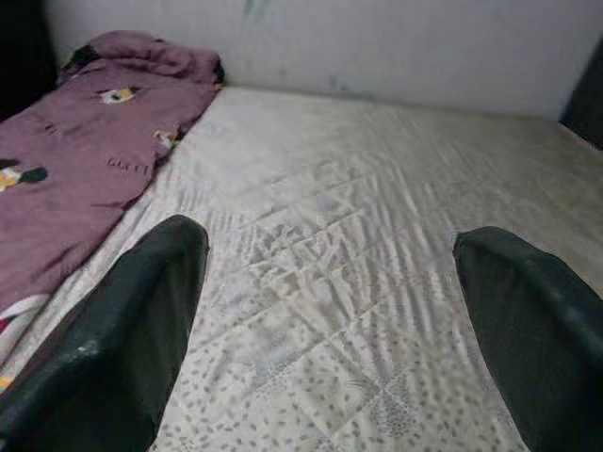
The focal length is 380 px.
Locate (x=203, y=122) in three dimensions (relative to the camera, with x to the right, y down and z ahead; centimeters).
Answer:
(-27.5, -27.9, 108.1)

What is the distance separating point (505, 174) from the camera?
3.321 feet

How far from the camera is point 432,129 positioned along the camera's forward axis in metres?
1.22

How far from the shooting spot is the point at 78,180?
2.518 feet

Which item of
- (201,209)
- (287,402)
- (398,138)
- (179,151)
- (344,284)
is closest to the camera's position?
(287,402)

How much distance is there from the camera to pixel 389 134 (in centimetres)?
114.7

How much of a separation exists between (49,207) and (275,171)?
0.45 metres

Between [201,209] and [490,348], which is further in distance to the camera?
[201,209]

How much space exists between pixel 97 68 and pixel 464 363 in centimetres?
131.5

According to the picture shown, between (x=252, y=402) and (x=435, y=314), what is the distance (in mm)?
305

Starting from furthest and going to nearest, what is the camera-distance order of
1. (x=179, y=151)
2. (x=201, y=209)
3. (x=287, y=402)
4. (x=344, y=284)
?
(x=179, y=151) > (x=201, y=209) > (x=344, y=284) > (x=287, y=402)

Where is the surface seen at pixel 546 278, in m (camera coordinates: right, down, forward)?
(0.045, 0.010, 0.070)

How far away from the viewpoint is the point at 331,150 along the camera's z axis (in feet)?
3.33

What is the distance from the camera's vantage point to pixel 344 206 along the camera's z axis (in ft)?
2.64

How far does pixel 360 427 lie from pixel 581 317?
438mm

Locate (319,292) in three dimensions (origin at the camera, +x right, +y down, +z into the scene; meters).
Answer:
(0.029, 0.111, 0.605)

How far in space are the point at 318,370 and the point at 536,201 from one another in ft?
2.40

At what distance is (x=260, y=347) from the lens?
1.682 ft

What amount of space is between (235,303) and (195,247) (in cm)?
50.0

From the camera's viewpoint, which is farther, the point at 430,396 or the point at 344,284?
the point at 344,284

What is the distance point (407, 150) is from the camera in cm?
107.2

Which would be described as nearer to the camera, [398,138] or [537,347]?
[537,347]

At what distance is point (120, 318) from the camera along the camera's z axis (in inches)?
2.37
